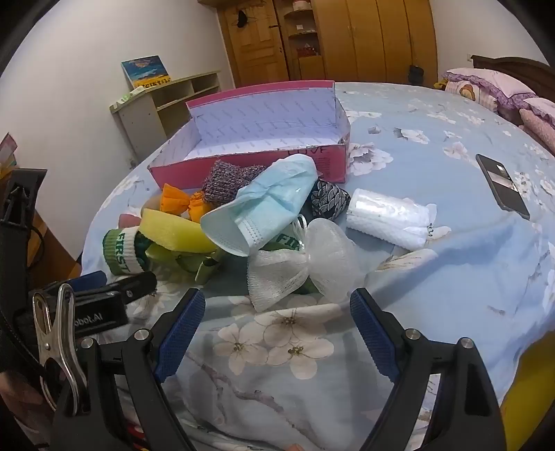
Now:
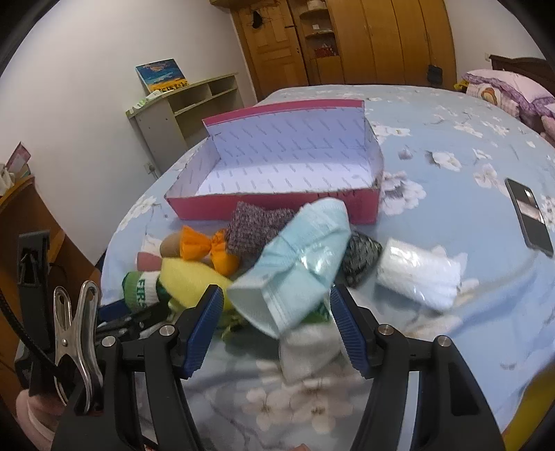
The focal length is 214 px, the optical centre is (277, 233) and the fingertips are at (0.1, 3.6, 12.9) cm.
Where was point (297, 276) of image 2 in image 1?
[267, 205]
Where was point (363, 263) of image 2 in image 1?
[331, 206]
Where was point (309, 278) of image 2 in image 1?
[279, 207]
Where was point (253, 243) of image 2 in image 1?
[228, 190]
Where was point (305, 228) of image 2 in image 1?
[275, 173]
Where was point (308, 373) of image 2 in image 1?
[279, 299]
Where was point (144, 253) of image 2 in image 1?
[126, 214]
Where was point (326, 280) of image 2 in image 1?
[294, 207]
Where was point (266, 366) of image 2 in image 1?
[238, 301]
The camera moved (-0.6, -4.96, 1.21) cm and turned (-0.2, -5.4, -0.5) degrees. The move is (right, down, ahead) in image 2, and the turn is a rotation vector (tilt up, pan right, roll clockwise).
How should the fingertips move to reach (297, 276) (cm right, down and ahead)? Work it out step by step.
In image 1: (267, 205)
Lens distortion: small
Corrected for the turn = (267, 205) rotated by (0.2, 5.4, 0.5) degrees = (287, 204)
Disparity in y = 204 - 276 = -72 px
Pixels from centre = 204 - 233 = -29 px
Depth = (focal length * move down - pixels from centre * move ahead) / disparity = (214 * (-4.96) - (-29) * 1.21) / (-72) = (-1061.44 - (-35.09)) / (-72) = -1026.35 / (-72) = 14.3 cm
Right of the camera = (x - centre x) * depth / focal length = (297 - 277) * 14.3 / 214 = 1.3 cm
Down from the camera = (y - centre y) * depth / focal length = (276 - 233) * 14.3 / 214 = 2.9 cm
Offset = (right, down, depth) - fingertips = (1.3, 2.9, 14.3) - (0.1, 3.6, 12.9) = (1.2, -0.7, 1.4) cm
Between the fingers? maybe
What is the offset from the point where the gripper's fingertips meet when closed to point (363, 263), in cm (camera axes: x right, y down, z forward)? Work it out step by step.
In image 1: (331, 206)
Lens distortion: small
Corrected for the turn = (331, 206) rotated by (0.2, 5.4, 0.5) degrees = (353, 205)
Disparity in y = 205 - 263 = -58 px
Pixels from centre = 205 - 233 = -28 px
Depth = (focal length * move down - pixels from centre * move ahead) / disparity = (214 * (-4.96) - (-28) * 1.21) / (-58) = (-1061.44 - (-33.88)) / (-58) = -1027.56 / (-58) = 17.7 cm
Right of the camera ≈ 7.6 cm
Down from the camera ≈ 2.7 cm
Offset = (right, down, depth) - fingertips = (7.6, 2.7, 17.7) - (0.1, 3.6, 12.9) = (7.5, -0.9, 4.8) cm
Between the fingers? no
